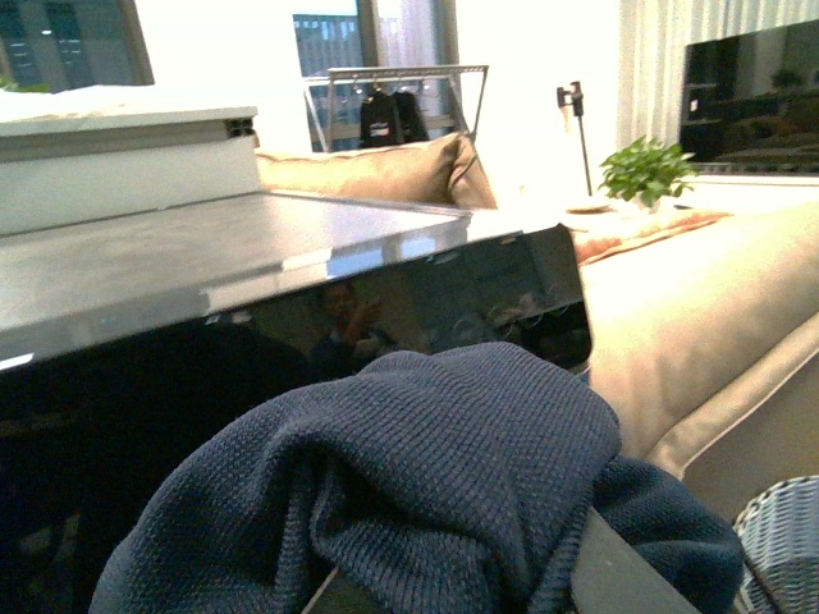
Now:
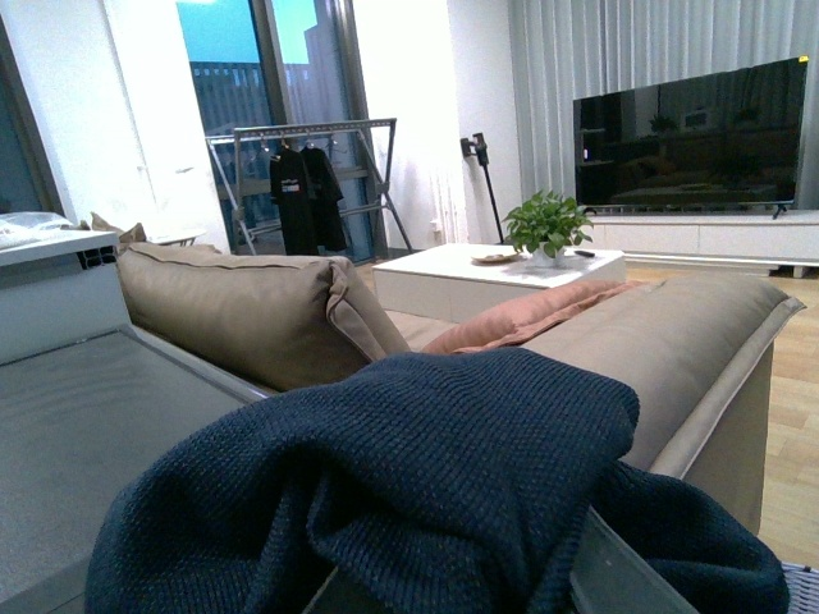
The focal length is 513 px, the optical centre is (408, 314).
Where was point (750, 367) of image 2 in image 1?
out of view
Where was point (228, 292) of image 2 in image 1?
[348, 177]
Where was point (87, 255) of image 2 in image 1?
[232, 124]
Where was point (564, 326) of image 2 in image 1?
[676, 238]
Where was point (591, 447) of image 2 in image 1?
on the gripper
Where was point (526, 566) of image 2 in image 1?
on the gripper
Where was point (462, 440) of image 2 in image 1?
on the gripper
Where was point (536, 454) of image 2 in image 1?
on the gripper
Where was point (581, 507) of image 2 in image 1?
on the gripper
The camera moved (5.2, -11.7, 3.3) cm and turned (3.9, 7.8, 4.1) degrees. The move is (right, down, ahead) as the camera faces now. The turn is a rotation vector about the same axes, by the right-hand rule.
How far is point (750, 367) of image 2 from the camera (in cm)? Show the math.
Match in image 1: out of view, so can't triangulate
Depth by eye ≈ 77.5 cm
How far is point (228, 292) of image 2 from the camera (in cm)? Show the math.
Match in image 1: (348, 177)
Lens distortion: small
Corrected for the turn = (348, 177) rotated by (-3.9, -7.8, -4.1) degrees = (269, 218)
Parallax in y = 218 - 292 = -74 px
Pixels from centre = 218 - 314 = -96 px
Depth = (focal length * move down - pixels from centre * move ahead) / parallax = (513 * (-11.7) - (-96) * 3.3) / (-74) = (-6002.1 - (-316.8)) / (-74) = -5685.3 / (-74) = 76.8 cm
